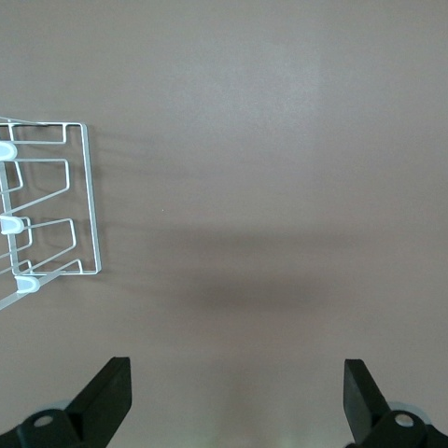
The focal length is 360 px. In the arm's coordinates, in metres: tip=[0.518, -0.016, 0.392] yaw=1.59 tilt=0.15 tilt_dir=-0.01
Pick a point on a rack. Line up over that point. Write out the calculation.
Rack: at (5, 156)
Spot straight below the gripper: (256, 208)
Error right in the image ~ -0.262 m
Error up in the image ~ 0.090 m
Image right, in the arm's axes = (cos(yaw), sin(yaw)) = (cos(1.59), sin(1.59)) = (-0.019, 1.000)
Image up, in the arm's axes = (-sin(yaw), cos(yaw)) = (-1.000, -0.019)
Move = error right * image right + error up * image up = -0.262 * (-0.019, 1.000) + 0.090 * (-1.000, -0.019) = (-0.085, -0.264) m
New position = tip + move = (0.518, -0.016) + (-0.085, -0.264) = (0.433, -0.280) m
Distance to move = sqrt((-0.085)**2 + (-0.264)**2) = 0.277 m
Lined up before moving (within 0.02 m)? 0.277 >= 0.02, so no
